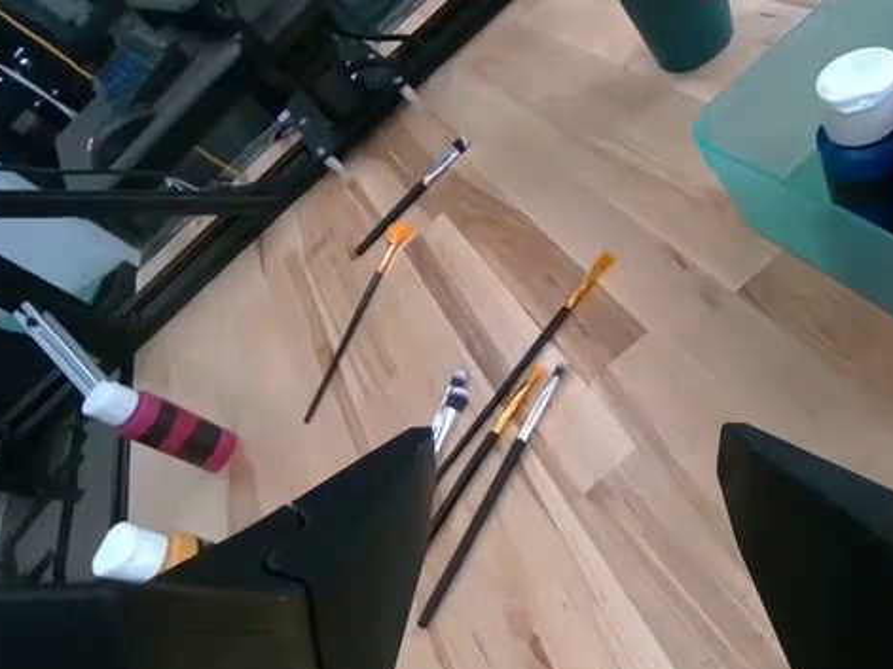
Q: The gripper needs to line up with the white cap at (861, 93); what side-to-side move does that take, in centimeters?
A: Right 10 centimeters.
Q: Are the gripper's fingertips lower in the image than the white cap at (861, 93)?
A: Yes.
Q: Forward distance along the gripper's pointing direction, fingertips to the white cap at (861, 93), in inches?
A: 5 inches.
